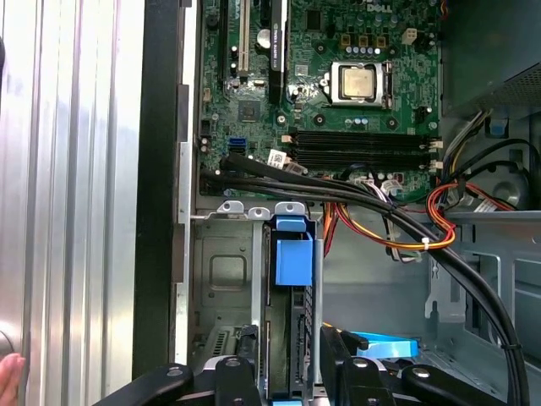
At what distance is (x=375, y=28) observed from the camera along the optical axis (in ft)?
1.147

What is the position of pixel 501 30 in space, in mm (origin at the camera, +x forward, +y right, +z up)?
(272, 190, 145)

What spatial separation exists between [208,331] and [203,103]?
232 mm

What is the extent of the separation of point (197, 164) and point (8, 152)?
19.5 cm

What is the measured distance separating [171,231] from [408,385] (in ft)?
0.417

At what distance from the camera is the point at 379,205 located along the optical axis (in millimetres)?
280

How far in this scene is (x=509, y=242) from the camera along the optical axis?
0.249m

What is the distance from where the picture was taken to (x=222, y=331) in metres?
0.328

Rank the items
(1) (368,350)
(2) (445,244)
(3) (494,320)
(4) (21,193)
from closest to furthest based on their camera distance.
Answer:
(1) (368,350) → (3) (494,320) → (2) (445,244) → (4) (21,193)

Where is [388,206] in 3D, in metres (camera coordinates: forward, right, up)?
(0.280, 0.099, 0.000)

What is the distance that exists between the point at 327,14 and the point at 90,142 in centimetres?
28.0

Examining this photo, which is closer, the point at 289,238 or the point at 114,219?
the point at 289,238

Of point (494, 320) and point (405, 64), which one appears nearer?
point (494, 320)

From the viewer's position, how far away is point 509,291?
0.246 m

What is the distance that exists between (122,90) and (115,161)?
7.5 cm

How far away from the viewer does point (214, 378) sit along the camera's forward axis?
0.105 metres

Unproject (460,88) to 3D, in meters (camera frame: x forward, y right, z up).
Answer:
(0.329, 0.188, 0.118)

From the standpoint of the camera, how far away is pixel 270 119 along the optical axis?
1.119 feet

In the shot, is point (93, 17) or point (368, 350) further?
point (93, 17)

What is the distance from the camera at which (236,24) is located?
33.9 cm

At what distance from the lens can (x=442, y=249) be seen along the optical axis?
26.0cm

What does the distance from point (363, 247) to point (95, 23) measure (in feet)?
1.216

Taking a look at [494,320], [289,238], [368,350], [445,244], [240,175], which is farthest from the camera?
[240,175]
